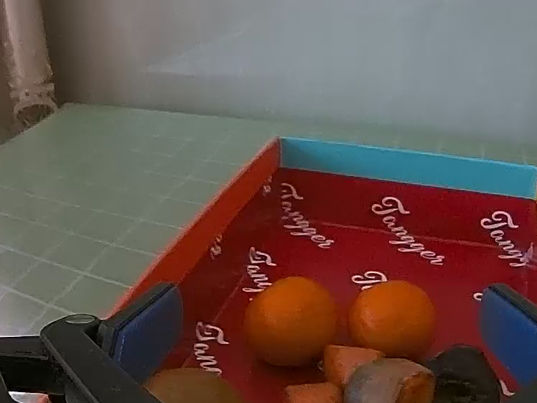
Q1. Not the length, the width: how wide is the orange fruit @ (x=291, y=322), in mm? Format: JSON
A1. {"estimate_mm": 40}

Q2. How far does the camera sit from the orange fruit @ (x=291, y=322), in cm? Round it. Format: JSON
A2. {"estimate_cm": 22}

